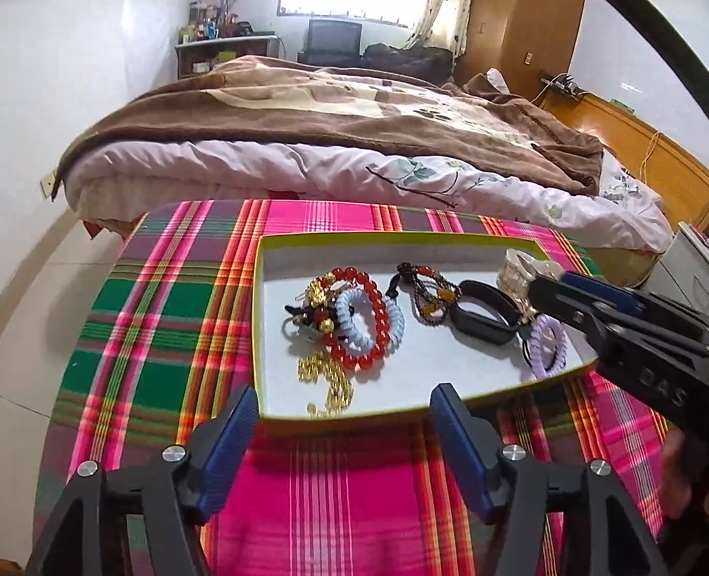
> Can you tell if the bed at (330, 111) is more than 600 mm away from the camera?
yes
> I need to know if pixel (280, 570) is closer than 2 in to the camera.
no
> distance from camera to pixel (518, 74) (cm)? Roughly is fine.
about 157 cm
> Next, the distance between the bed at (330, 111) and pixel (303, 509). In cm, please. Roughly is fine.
about 90 cm
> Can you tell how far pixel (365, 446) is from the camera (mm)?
about 172 mm
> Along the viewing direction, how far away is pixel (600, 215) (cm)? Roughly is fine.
about 69 cm
